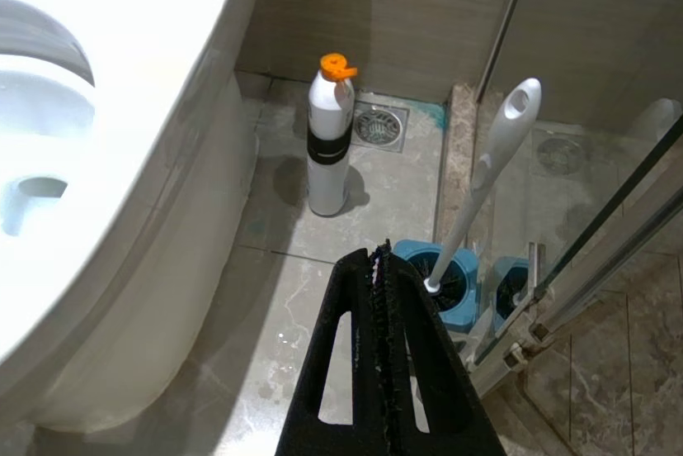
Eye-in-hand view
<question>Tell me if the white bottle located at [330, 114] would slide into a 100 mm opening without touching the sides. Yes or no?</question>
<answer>Yes</answer>
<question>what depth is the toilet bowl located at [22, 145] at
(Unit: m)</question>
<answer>0.559</answer>
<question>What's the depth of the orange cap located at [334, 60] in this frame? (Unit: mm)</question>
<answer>601</answer>
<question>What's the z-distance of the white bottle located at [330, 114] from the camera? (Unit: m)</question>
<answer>0.636</answer>
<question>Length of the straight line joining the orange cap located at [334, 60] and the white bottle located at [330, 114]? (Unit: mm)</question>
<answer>61</answer>
